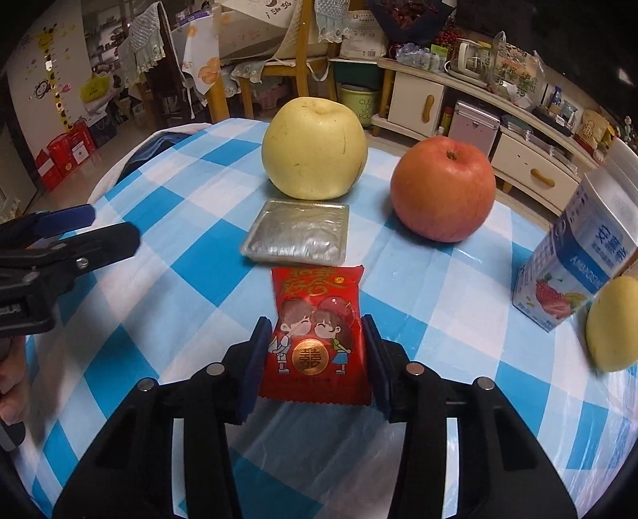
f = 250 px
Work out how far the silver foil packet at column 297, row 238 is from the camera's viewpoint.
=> 0.144 m.
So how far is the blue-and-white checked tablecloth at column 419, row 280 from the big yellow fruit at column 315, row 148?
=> 0.105 m.
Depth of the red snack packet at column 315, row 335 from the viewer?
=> 0.105 m.
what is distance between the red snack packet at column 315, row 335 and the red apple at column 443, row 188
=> 0.108 m.
